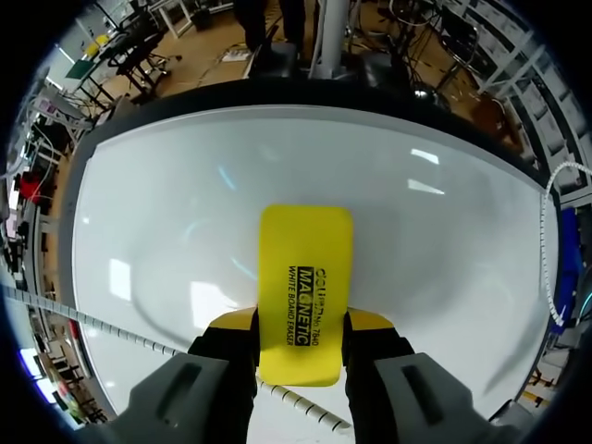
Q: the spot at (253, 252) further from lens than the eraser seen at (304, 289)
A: yes
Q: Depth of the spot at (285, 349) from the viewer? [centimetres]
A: 8.5 centimetres
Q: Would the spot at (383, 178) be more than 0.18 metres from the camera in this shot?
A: no
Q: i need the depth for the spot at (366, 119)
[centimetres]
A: 13.8 centimetres
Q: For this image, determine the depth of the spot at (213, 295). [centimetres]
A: 12.4 centimetres
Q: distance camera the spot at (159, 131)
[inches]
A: 5.7 inches
